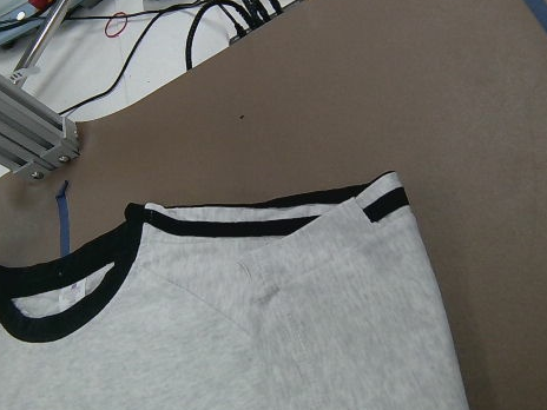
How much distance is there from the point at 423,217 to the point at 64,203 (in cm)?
31.9

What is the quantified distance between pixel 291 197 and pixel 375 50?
126 millimetres

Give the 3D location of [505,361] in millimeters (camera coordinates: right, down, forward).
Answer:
(120, 81, 280)

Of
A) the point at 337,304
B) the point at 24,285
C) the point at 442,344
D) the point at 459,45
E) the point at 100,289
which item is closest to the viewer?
the point at 442,344

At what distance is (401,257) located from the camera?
1.032ft

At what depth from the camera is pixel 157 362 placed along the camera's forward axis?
37.4 cm

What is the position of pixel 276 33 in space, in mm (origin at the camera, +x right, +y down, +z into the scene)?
(2, -142, 454)

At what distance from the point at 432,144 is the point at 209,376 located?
0.208m

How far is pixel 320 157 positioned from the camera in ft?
1.263

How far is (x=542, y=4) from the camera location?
355 millimetres

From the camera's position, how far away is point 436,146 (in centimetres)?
34.8

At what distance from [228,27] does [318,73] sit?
0.267 metres

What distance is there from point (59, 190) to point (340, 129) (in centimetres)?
26.8

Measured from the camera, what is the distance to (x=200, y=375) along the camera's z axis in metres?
0.354

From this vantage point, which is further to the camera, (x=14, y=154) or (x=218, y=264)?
(x=14, y=154)

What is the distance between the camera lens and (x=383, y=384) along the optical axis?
0.982 ft

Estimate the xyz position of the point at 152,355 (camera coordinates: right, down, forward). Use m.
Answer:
(-0.084, 0.105, 0.378)

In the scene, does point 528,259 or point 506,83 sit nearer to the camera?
point 528,259

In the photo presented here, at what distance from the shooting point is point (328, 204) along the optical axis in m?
0.362

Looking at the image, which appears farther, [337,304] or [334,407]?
[337,304]

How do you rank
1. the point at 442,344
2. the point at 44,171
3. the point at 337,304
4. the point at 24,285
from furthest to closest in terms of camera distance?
the point at 44,171 → the point at 24,285 → the point at 337,304 → the point at 442,344

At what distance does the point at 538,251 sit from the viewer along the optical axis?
29.4cm

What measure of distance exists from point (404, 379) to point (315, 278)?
8.1 cm
